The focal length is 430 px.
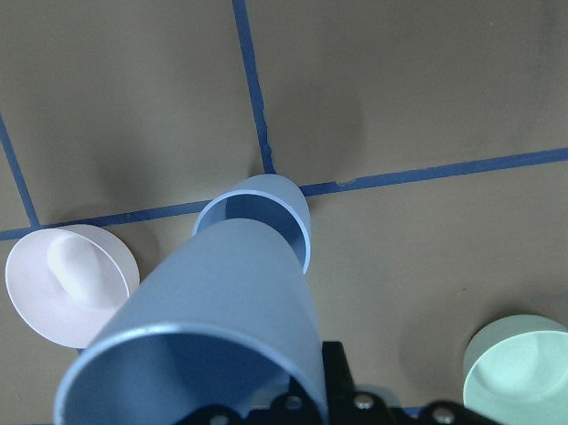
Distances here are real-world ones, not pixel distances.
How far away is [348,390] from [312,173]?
0.254m

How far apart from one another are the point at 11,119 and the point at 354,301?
13.90 inches

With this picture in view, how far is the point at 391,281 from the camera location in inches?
15.01

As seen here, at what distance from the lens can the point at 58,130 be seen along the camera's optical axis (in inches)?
14.99

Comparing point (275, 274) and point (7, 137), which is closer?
point (275, 274)

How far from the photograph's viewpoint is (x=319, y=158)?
0.356 meters

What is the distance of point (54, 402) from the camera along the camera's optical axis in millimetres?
501

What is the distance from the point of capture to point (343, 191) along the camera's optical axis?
1.188 ft

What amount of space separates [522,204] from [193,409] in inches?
11.86

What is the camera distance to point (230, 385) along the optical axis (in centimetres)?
18.4

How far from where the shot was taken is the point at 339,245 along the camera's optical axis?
377 millimetres

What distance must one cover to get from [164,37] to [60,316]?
0.282m

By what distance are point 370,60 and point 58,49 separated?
0.259 meters

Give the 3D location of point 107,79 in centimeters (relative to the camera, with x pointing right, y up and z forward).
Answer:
(-14.9, 11.2, 36.0)

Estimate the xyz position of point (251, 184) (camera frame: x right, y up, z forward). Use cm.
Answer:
(-2.2, 2.0, 29.6)

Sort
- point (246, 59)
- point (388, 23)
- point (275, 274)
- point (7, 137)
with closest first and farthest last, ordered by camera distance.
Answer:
point (275, 274)
point (388, 23)
point (246, 59)
point (7, 137)

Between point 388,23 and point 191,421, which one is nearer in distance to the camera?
point 191,421

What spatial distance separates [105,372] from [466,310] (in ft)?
1.068

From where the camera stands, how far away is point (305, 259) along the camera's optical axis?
275 millimetres

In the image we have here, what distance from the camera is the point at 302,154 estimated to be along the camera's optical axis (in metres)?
0.358

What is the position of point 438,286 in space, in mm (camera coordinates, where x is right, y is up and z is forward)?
(137, -66, 377)

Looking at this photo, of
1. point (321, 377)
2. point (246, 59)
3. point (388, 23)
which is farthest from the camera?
point (246, 59)

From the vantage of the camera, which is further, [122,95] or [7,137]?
[7,137]
